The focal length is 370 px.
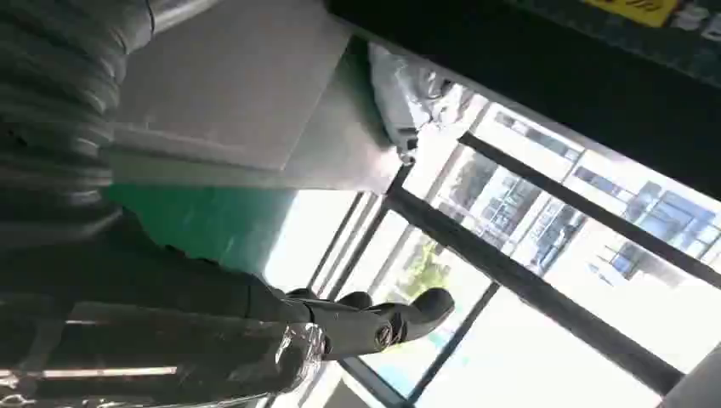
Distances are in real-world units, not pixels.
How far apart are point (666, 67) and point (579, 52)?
0.152 ft

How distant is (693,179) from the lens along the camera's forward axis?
0.673 ft

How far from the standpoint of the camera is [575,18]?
0.23 meters

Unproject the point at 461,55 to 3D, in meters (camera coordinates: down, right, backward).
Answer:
(-0.107, 0.071, -0.259)

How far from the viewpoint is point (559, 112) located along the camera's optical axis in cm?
23.4

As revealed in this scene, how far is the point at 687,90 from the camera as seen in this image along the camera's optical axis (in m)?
0.21

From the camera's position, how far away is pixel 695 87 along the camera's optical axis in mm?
204

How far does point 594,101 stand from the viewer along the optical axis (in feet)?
0.74

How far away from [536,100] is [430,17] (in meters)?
0.10

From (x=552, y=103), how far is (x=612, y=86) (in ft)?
0.11

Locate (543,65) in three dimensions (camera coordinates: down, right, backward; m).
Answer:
(-0.092, 0.119, -0.237)

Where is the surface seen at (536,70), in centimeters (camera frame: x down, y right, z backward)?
(-8.9, 11.5, -23.9)

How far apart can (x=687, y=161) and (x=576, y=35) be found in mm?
98

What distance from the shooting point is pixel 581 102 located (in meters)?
0.23

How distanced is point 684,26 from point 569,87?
0.203ft

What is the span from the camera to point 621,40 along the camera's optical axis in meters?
0.22

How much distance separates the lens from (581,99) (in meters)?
0.23

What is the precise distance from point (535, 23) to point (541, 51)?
0.02 m
